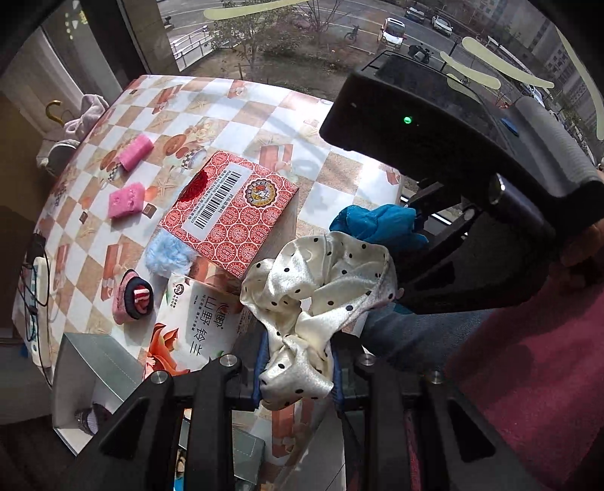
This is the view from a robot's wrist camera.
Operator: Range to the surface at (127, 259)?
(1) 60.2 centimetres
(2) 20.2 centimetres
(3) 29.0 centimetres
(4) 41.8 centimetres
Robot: 3
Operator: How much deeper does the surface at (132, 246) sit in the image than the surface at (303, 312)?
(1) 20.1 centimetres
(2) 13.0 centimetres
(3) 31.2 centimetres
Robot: 1
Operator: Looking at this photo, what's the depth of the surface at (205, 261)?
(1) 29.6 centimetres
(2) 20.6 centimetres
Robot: 1
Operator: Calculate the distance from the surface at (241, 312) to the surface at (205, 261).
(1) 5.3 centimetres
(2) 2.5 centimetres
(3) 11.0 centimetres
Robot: 3
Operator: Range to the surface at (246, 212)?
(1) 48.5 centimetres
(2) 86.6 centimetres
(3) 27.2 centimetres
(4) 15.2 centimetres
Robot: 4
